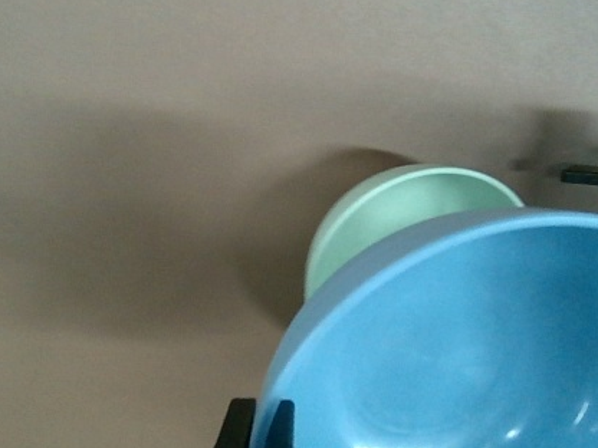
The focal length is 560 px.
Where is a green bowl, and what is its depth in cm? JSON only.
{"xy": [398, 200], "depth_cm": 32.7}
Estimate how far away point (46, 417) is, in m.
0.360
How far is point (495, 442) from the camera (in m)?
0.192
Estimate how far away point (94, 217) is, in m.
0.311
